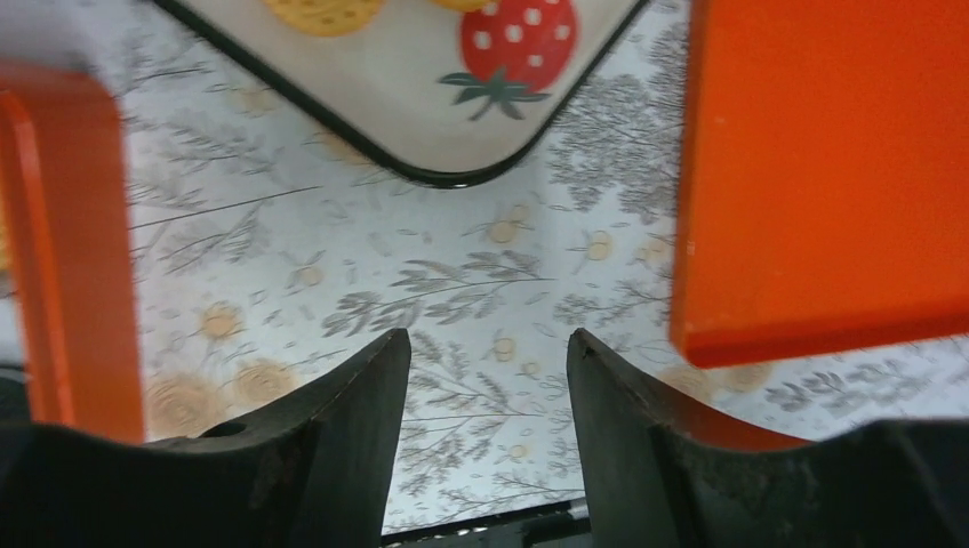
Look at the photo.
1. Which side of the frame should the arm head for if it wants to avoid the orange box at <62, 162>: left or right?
right
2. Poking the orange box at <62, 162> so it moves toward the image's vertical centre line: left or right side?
left
